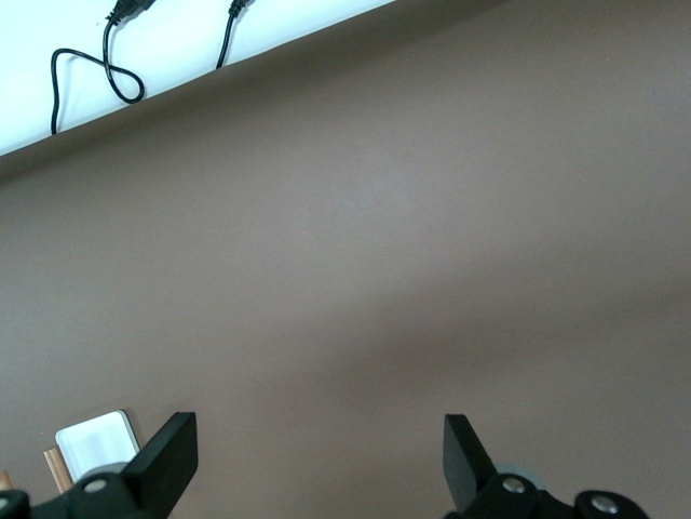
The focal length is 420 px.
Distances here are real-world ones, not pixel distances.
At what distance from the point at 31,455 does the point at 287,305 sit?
1.461ft

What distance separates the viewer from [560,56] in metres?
0.516

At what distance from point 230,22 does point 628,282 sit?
61.2 centimetres

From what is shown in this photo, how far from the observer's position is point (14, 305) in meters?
0.599

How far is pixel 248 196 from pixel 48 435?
458 mm

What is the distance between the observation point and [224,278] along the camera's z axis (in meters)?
0.570

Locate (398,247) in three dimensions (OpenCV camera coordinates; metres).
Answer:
(0.065, -0.022, 0.547)

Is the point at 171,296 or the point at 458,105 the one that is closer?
the point at 458,105

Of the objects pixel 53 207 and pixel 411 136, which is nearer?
pixel 411 136

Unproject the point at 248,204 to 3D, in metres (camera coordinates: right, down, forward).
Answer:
(-0.134, -0.079, 0.561)

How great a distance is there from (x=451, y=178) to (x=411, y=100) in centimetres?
11.3

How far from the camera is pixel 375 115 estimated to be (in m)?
0.541

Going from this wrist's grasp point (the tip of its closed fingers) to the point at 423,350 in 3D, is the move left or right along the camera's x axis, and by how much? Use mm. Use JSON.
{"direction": "right", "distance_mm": 109}

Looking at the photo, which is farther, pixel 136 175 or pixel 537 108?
pixel 136 175

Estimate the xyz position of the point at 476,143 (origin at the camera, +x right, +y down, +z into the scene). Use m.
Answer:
(0.163, -0.154, 0.531)

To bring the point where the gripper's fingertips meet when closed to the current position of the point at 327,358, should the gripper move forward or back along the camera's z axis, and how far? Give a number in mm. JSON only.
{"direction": "forward", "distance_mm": 399}

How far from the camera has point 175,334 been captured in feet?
1.902

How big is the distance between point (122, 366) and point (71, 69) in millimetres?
417

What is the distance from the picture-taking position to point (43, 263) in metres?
0.592

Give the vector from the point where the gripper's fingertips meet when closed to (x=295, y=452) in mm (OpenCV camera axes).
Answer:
(-63, 197, 409)

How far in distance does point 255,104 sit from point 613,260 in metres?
0.504

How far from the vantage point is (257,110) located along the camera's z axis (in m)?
0.554

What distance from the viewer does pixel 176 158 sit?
567 mm

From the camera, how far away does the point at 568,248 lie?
528 mm

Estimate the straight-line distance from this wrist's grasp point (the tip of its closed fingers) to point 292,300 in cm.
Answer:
40.4
